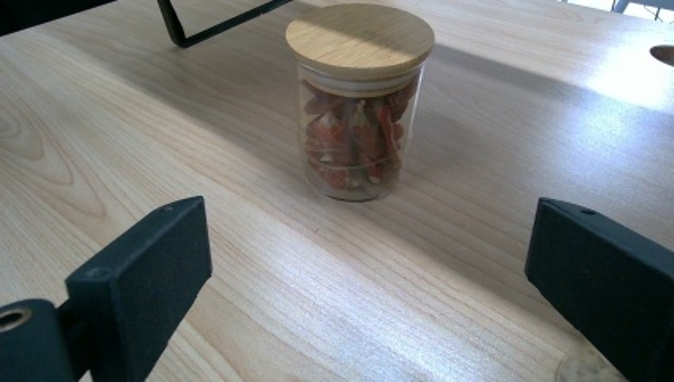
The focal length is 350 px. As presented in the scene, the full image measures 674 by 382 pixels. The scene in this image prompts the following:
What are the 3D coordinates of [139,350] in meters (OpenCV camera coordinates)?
(-0.035, 0.028, 0.061)

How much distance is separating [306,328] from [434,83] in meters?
0.233

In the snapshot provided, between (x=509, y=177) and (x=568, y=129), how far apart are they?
7.9 centimetres

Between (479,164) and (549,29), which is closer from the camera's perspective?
(479,164)

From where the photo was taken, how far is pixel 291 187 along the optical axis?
0.694ft

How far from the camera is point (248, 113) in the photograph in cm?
26.5

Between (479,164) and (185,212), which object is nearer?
(185,212)

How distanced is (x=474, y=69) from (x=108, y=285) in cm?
33.2

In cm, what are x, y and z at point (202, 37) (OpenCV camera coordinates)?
(-13.9, -15.9, 35.5)

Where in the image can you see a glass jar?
[360, 102]

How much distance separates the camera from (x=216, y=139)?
0.798 ft

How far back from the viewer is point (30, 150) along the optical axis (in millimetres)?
236

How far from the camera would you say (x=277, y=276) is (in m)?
0.171

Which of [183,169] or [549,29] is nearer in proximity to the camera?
[183,169]

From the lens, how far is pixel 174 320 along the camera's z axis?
0.074 metres

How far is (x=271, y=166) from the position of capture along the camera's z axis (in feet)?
0.734

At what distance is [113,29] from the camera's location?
377mm

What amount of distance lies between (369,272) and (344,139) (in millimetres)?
68
